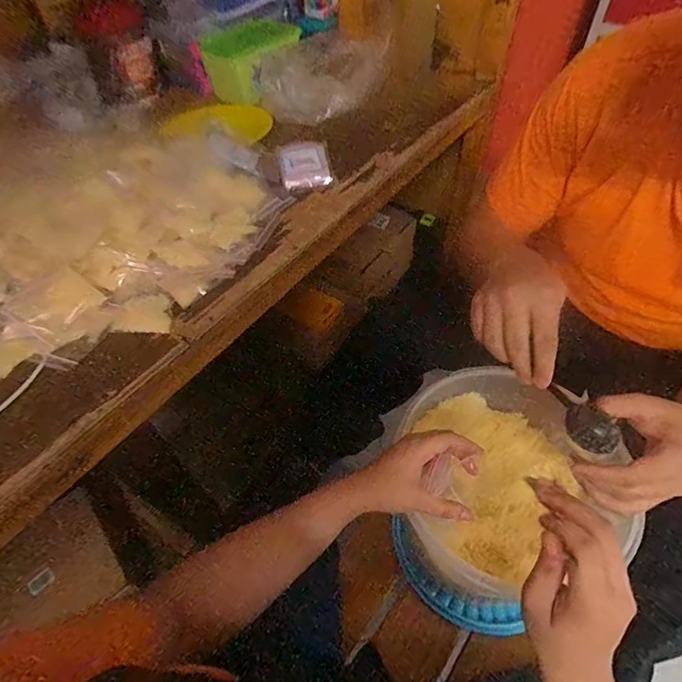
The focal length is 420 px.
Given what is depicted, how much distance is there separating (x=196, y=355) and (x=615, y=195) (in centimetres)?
57.9

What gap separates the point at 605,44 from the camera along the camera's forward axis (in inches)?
19.00

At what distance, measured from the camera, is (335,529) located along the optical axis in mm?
420

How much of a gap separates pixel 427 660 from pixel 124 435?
507 mm

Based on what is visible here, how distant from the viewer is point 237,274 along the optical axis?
54.1 cm

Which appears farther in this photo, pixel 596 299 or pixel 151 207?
pixel 596 299

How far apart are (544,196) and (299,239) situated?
0.374m

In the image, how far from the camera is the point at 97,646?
48.1 cm

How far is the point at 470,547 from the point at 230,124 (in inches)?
30.28

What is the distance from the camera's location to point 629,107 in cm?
49.3

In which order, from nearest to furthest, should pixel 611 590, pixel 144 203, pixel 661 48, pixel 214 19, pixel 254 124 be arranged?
pixel 611 590 → pixel 661 48 → pixel 144 203 → pixel 254 124 → pixel 214 19

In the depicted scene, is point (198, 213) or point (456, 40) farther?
point (456, 40)

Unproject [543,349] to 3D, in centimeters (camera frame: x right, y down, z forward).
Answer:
(20.2, 0.8, 41.7)

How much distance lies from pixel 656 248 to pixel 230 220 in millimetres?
580

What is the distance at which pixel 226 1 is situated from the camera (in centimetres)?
86.8

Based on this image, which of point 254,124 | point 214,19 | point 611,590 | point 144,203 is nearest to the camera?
point 611,590

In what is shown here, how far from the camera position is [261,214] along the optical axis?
61.8 cm

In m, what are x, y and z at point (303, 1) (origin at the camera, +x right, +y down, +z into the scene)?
(-0.087, -0.776, 0.953)

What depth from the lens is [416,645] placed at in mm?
589

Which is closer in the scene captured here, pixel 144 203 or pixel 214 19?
pixel 144 203

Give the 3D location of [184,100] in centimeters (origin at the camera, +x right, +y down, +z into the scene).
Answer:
(-37.2, -57.2, 99.3)

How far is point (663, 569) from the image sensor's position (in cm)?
62.6

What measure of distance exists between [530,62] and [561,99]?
4.483 feet
